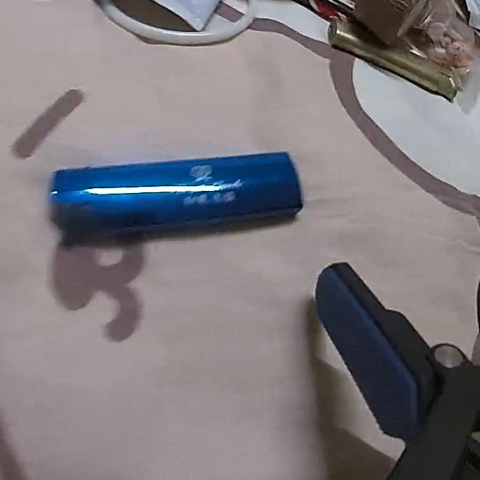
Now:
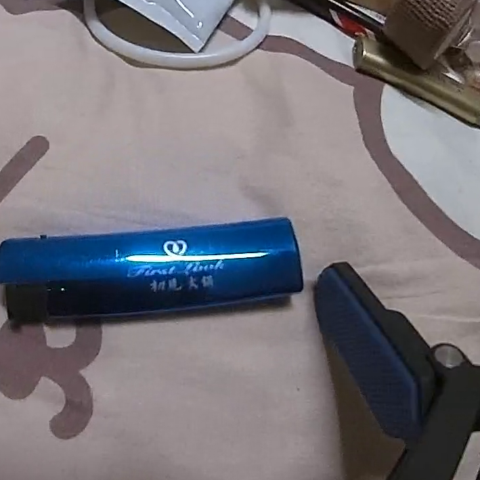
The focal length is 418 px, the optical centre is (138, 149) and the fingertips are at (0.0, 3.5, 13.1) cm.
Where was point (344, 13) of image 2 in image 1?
[320, 0]
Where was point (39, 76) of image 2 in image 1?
[68, 48]
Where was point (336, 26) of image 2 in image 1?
[313, 11]
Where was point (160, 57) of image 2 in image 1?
[168, 35]
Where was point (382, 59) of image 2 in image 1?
[353, 37]
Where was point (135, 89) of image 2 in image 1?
[148, 59]
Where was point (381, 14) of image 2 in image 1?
[351, 0]
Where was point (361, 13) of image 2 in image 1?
out of view
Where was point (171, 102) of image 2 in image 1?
[179, 70]
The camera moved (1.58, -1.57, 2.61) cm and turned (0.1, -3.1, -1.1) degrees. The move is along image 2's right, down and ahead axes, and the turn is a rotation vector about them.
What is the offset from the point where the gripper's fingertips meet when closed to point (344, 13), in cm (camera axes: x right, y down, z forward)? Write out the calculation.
Match in image 1: (320, 0)
Lens distortion: too large to triangulate
Depth by eye: about 16.2 cm
Right of the camera: about 9.2 cm
Down from the camera: about -6.0 cm
Offset = (right, down, depth) - fingertips = (9.2, -6.0, 16.2) - (0.0, 3.5, 13.1) = (9.2, -9.5, 3.1) cm
Would closing now pinch that exact spot? no
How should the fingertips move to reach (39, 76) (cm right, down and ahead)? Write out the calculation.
Match in image 1: (68, 48)
Lens distortion: small
With the camera's turn undone = (68, 48) rotated by (-0.1, 3.1, 1.1) degrees = (93, 48)
Shift in x = 93 - 39 = 54 px
Pixels from centre = 93 - 138 = -45 px
Depth = (focal length * move right - pixels from centre * move ahead) / shift = (418 * 1.58 - (-45) * 2.61) / 54 = (660.44 - (-117.45)) / 54 = 777.89 / 54 = 14.4 cm
Right of the camera = (x - centre x) * depth / focal length = (39 - 138) * 14.4 / 418 = -3.4 cm
Down from the camera = (y - centre y) * depth / focal length = (76 - 149) * 14.4 / 418 = -2.5 cm
Offset = (right, down, depth) - fingertips = (-3.4, -2.5, 14.4) - (0.0, 3.5, 13.1) = (-3.4, -6.0, 1.3) cm
Would closing now pinch that exact spot? no
